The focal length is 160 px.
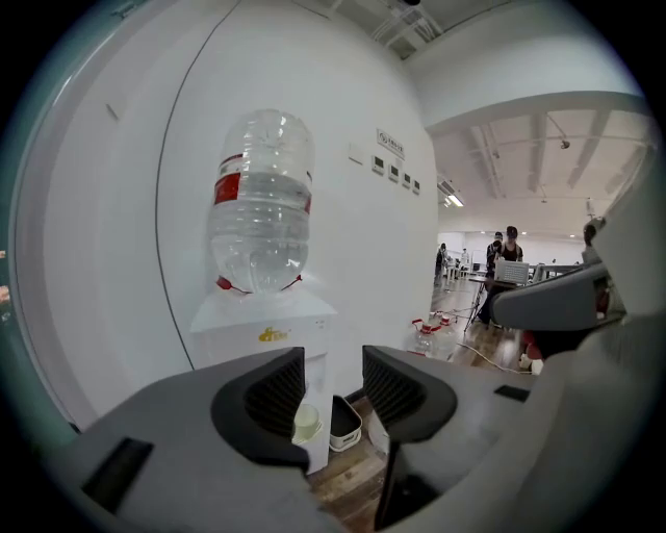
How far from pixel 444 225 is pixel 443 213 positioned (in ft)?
1.51

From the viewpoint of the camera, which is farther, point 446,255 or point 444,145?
point 446,255

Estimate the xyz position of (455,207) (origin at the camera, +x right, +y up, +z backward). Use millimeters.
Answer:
(4800, 2351, -5106)

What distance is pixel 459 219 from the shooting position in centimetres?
497.1

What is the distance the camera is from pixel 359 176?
0.71 meters

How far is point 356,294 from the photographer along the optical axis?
773 millimetres

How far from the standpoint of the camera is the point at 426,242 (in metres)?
1.14

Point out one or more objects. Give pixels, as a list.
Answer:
- pale cup [307,422]

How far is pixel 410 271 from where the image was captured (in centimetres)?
103.5

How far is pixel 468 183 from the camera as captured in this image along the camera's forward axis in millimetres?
4014

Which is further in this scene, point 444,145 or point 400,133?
point 444,145

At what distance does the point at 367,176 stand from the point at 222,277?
0.79 metres

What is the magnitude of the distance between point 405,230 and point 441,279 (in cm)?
568.2

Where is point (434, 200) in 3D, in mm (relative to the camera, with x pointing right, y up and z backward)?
(883, 586, -1186)

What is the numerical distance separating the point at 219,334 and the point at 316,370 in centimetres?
25.7

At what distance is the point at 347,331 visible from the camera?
0.77m

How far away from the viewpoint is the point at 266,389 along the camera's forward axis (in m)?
0.06

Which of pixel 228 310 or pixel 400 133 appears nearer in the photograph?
pixel 228 310
